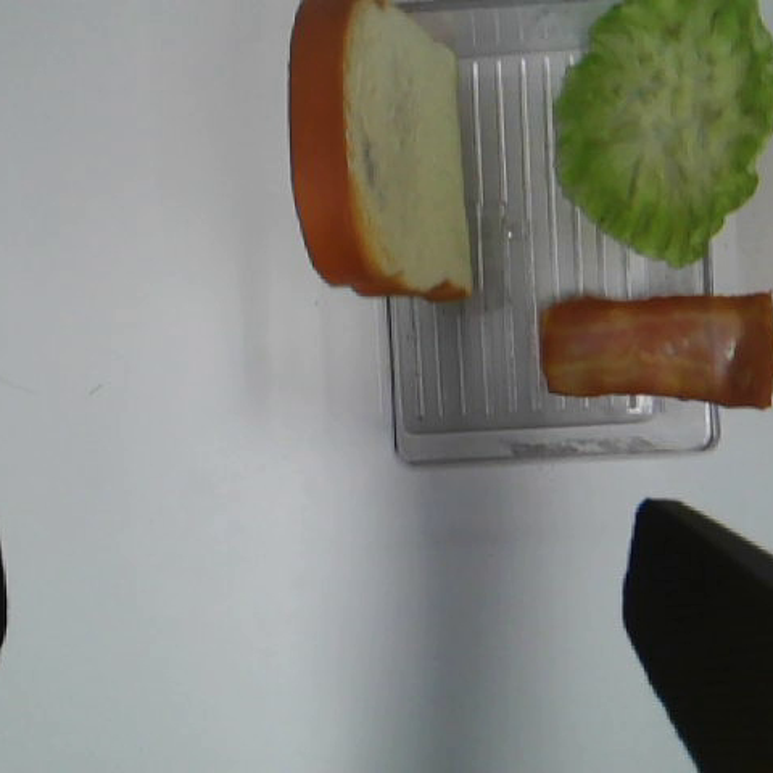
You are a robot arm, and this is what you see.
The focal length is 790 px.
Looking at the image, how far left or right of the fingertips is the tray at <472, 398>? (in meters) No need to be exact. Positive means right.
0.08
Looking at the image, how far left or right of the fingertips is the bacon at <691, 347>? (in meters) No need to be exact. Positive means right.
0.16
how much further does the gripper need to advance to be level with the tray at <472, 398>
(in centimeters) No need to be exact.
24
